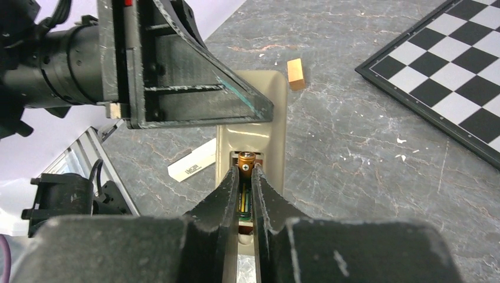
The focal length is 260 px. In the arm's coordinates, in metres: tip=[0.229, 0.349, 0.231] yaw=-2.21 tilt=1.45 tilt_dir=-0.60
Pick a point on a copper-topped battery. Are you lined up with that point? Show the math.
Copper-topped battery: pixel (247, 156)
Where the gripper would land if lowered vertically: (246, 170)
Offset right in the picture ≈ 0.002 m
Offset up in the picture ≈ 0.008 m
Picture right, in the arm's axes = (cos(yaw), sin(yaw)) = (cos(-2.21), sin(-2.21)) = (-0.597, -0.803)
Picture up, in the arm's axes = (-sin(yaw), cos(yaw)) = (0.803, -0.597)
Move = offset right * picture right + offset up * picture up = 0.002 * (-0.597, -0.803) + 0.008 * (0.803, -0.597) = (0.005, -0.006) m
Target = tip + move = (0.229, 0.349) + (0.005, -0.006) = (0.234, 0.343) m
Length of the move = sqrt(0.005^2 + (-0.006)^2) = 0.008 m
Lined up (within 0.02 m)? 0.008 < 0.02, so yes
